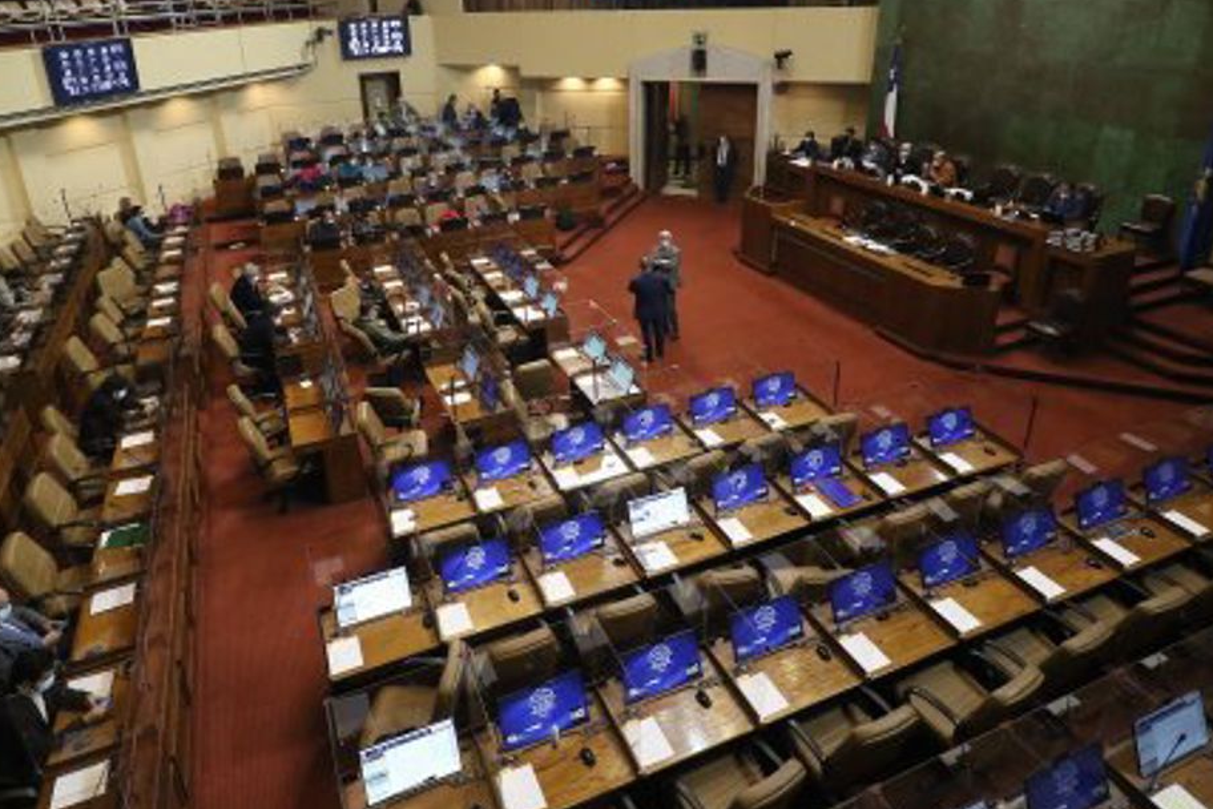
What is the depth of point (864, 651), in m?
5.074
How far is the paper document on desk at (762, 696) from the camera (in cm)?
481.6
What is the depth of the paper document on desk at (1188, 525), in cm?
623.6
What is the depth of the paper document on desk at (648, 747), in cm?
457.0
